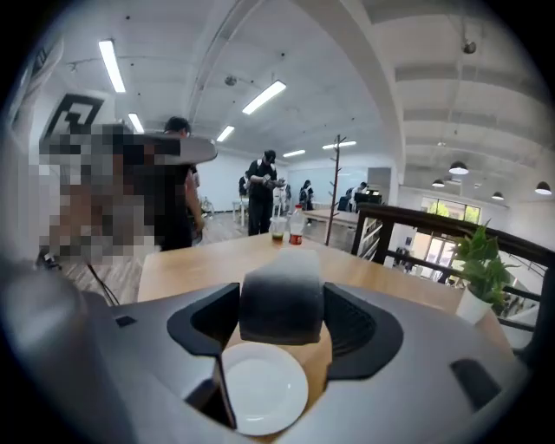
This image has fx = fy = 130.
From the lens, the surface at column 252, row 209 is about 7.3 feet away.
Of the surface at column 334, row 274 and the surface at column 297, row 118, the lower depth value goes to the surface at column 334, row 274.
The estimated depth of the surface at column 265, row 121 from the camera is 14.0 feet.
